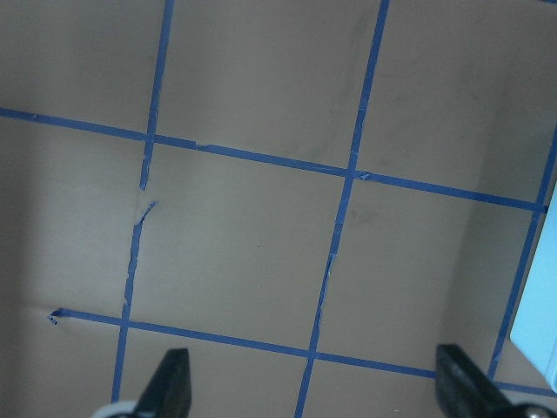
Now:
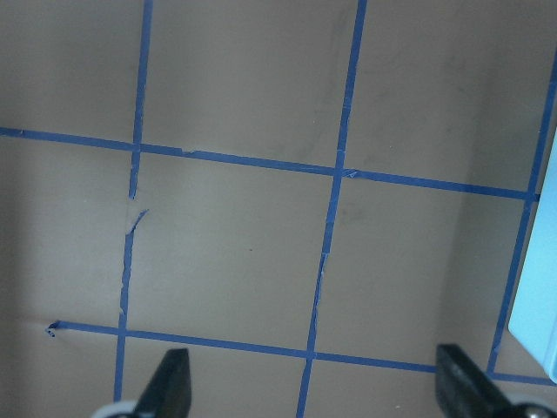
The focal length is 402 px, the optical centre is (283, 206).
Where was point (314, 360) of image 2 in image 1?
[316, 361]
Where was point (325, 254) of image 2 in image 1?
[332, 255]
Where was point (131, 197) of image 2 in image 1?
[142, 187]
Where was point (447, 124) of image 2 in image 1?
[461, 131]
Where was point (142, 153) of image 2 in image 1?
[155, 144]
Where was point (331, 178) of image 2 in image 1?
[342, 179]
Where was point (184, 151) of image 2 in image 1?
[197, 144]
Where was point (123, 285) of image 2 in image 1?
[128, 275]
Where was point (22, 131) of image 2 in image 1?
[35, 116]
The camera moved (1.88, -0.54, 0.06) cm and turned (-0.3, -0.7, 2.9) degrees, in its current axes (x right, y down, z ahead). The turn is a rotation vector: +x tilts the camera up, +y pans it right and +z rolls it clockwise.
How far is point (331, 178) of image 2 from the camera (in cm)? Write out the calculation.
In image 1: (342, 179)
Lens distortion: small
Without the rotation = (342, 179) rotated by (0.3, 0.7, -2.9) degrees = (346, 174)
Parallax in x = 346 - 331 = 15 px
Pixels from centre = 346 - 283 = 63 px
Depth = (focal length * move right - pixels from centre * move ahead) / parallax = (402 * 1.88 - 63 * 0.06) / 15 = (755.76 - 3.78) / 15 = 751.98 / 15 = 50.1 cm
